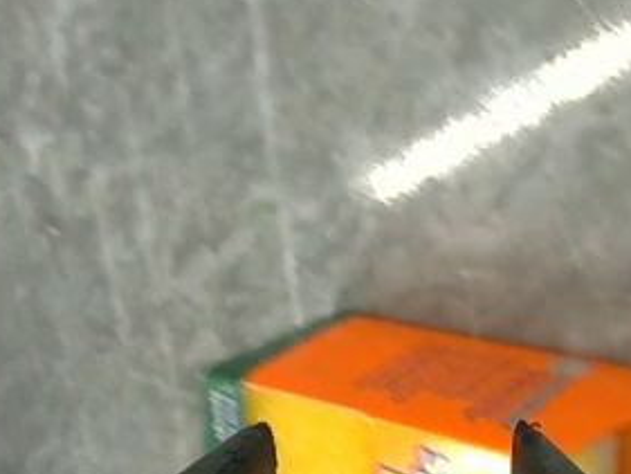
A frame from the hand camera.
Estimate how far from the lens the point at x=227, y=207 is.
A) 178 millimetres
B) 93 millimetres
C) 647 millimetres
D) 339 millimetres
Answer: D) 339 millimetres
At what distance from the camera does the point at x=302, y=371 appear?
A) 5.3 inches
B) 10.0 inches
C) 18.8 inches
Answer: B) 10.0 inches
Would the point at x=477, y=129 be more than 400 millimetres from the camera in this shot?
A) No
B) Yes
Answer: A) No
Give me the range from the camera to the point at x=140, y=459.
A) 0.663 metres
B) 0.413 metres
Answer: B) 0.413 metres
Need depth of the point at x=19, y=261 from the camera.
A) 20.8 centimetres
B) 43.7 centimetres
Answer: B) 43.7 centimetres
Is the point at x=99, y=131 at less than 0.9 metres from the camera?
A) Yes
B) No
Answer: A) Yes
